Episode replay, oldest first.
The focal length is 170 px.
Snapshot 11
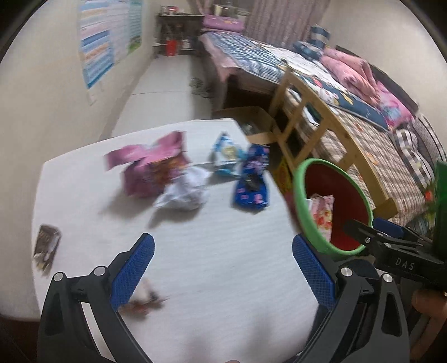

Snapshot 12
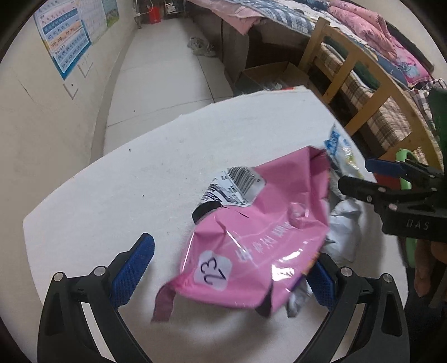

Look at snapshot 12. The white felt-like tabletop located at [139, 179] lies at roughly 0.162m from the camera.
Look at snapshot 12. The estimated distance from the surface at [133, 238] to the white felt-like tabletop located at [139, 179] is 0.061m.
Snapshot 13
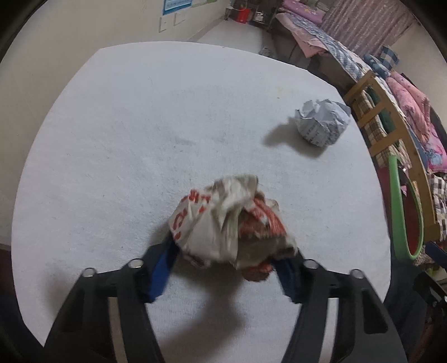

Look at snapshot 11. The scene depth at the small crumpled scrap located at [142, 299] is 0.189m.
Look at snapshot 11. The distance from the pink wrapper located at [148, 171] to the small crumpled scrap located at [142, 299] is 0.185m.
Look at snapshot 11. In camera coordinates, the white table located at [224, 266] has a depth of 0.241m.
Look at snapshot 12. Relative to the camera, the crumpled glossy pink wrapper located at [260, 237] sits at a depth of 0.079m.
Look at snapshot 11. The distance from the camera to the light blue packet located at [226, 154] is 0.316m.
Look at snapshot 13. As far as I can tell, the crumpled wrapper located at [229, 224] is 0.078m from the camera.
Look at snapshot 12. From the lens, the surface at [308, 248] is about 0.078m away.
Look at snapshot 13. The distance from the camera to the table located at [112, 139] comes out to 0.133m.
